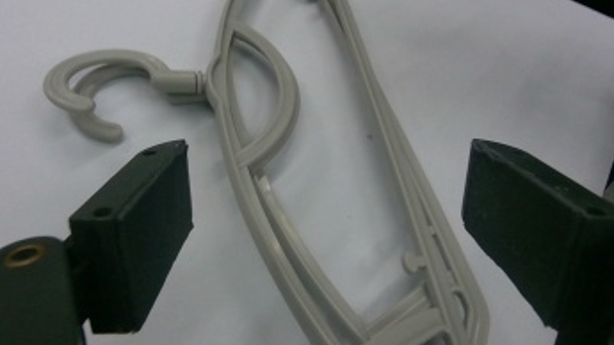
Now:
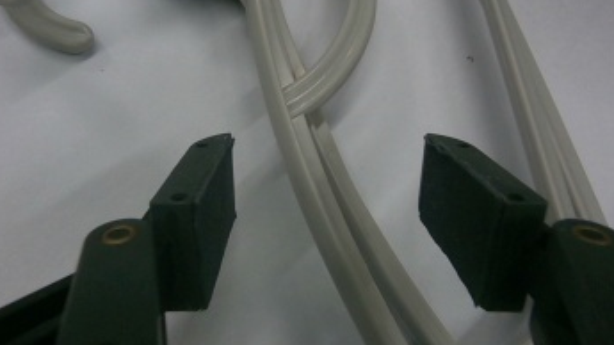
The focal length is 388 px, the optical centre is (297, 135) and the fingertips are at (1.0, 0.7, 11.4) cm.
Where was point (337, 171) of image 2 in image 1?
[272, 204]
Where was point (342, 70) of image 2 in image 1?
[275, 137]
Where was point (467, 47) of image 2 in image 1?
[366, 128]
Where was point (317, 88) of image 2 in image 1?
[257, 149]
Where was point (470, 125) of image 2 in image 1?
[369, 178]
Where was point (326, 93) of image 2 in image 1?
[264, 153]
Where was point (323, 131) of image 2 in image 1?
[264, 181]
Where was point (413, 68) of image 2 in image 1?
[329, 144]
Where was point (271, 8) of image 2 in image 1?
[229, 108]
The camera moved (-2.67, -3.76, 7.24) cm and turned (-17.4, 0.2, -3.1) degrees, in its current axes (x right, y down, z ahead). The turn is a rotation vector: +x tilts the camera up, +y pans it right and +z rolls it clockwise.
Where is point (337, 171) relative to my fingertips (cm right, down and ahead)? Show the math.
Match in image 1: (272, 204)
Lens distortion: small
Without the rotation = (272, 204) rotated by (17.4, -0.2, 3.1) degrees = (270, 84)
Disparity in y = 84 − 171 = -87 px
Pixels from centre = 84 − 135 = -51 px
Depth = (focal length × move down − pixels from centre × move ahead) / disparity = (388 × (-3.76) − (-51) × 7.24) / (-87) = (-1458.88 − (-369.24)) / (-87) = -1089.64 / (-87) = 12.5 cm
Right of the camera = (x − centre x) × depth / focal length = (337 − 297) × 12.5 / 388 = 1.3 cm
Down from the camera = (y − centre y) × depth / focal length = (171 − 135) × 12.5 / 388 = 1.2 cm
From the fingertips = (right, down, depth) − fingertips = (1.3, 1.2, 12.5) − (1.0, 0.7, 11.4) = (0.3, 0.5, 1.1) cm
Between the fingers? maybe
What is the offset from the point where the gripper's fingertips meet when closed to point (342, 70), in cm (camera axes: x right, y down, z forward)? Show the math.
Match in image 1: (275, 137)
Lens distortion: small
Without the rotation = (275, 137) rotated by (17.4, -0.2, 3.1) degrees = (276, 14)
Disparity in x = 276 − 342 = -66 px
Pixels from centre = 276 − 297 = -21 px
Depth = (focal length × move right − pixels from centre × move ahead) / disparity = (388 × (-2.67) − (-21) × 7.24) / (-66) = (-1035.96 − (-152.04)) / (-66) = -883.92 / (-66) = 13.4 cm
Right of the camera = (x − centre x) × depth / focal length = (342 − 297) × 13.4 / 388 = 1.6 cm
Down from the camera = (y − centre y) × depth / focal length = (70 − 135) × 13.4 / 388 = -2.2 cm
From the fingertips = (right, down, depth) − fingertips = (1.6, -2.2, 13.4) − (1.0, 0.7, 11.4) = (0.6, -2.9, 2.0) cm
Between the fingers? no
